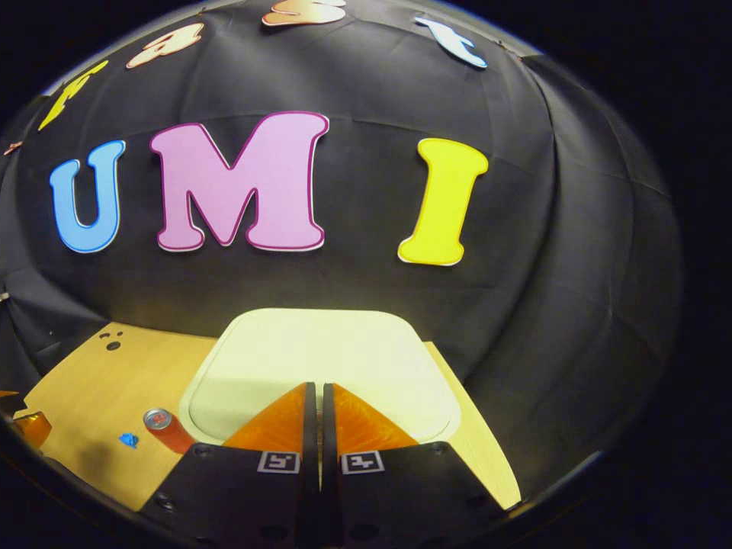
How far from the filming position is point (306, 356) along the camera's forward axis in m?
0.209

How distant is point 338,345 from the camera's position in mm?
232

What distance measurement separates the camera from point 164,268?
40.5 cm

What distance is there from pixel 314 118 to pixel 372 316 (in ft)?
1.255

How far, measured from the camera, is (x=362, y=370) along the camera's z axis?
198 mm

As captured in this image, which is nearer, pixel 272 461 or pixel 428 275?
pixel 272 461

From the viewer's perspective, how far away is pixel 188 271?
425 mm

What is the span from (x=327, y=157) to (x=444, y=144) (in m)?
0.234

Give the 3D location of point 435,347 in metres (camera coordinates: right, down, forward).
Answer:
(0.209, 0.232, 0.657)

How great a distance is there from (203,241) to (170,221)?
91mm

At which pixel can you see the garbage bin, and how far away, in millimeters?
(211, 374), 154 millimeters

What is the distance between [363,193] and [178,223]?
1.207ft

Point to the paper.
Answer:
(128, 440)

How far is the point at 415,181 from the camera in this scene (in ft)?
1.413

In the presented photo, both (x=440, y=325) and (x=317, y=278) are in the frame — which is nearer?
(x=317, y=278)

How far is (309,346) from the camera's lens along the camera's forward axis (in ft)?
0.739

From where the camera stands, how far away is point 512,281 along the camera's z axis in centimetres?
59.5

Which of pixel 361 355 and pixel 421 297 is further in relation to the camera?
pixel 421 297

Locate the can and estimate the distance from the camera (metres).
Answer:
[165,428], 0.186 metres

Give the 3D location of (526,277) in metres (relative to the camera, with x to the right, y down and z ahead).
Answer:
(0.473, 0.003, 0.596)
